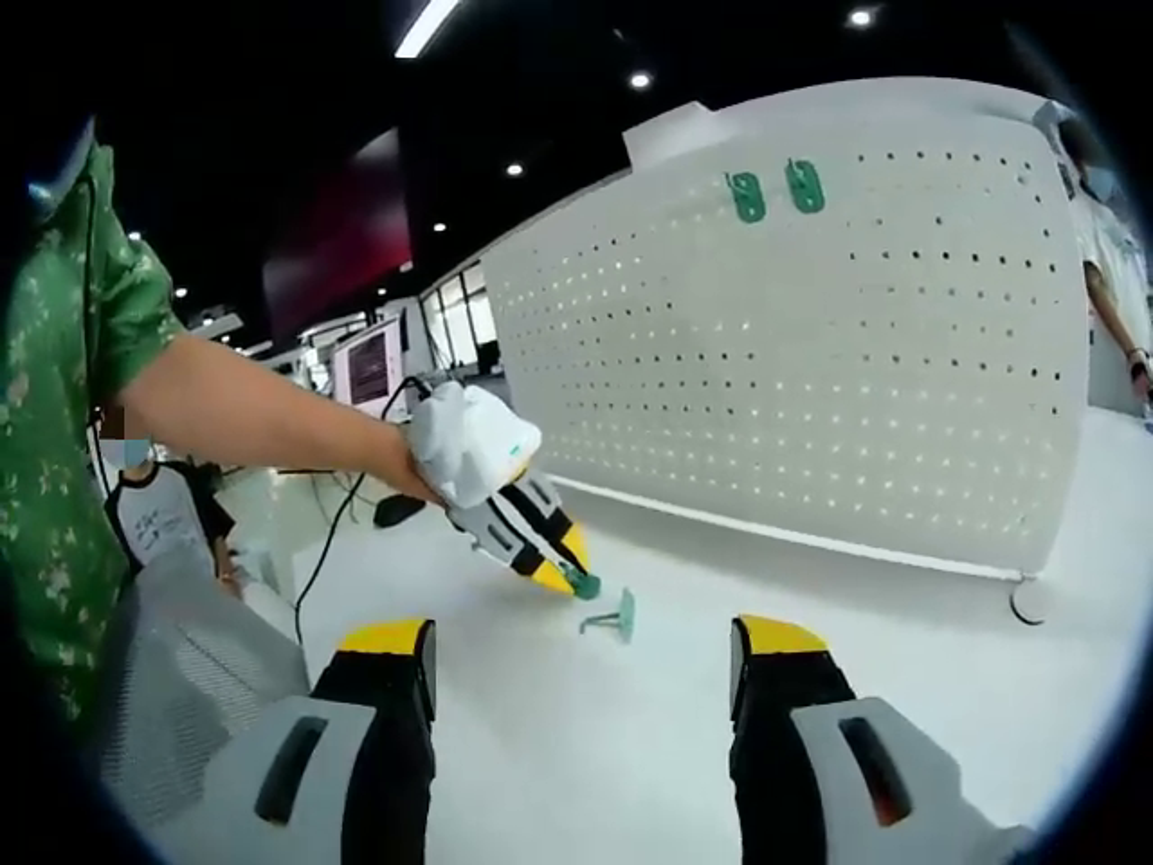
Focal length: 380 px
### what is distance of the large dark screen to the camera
61.5 cm or so.

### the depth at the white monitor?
Around 84.1 cm.

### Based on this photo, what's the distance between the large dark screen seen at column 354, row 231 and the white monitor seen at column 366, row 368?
Estimated: 35.3 cm.

